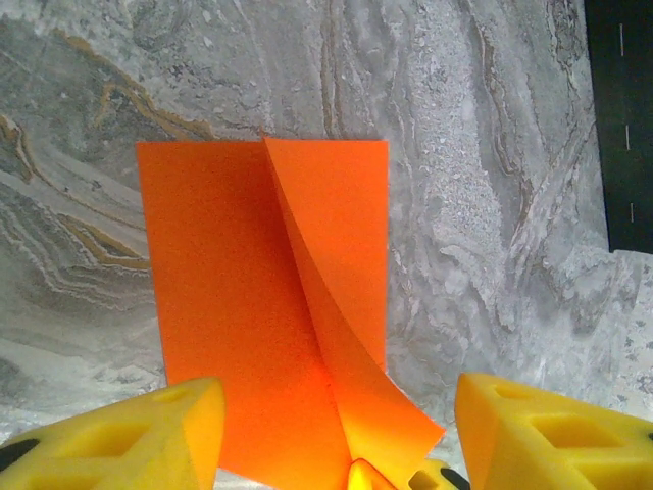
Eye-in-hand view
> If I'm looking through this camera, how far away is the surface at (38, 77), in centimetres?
9
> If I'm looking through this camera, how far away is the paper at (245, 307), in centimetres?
13
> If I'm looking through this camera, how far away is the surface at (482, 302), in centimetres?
25
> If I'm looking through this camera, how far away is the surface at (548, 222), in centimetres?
30
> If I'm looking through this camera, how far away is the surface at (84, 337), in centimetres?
11
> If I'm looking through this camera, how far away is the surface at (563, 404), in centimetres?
7
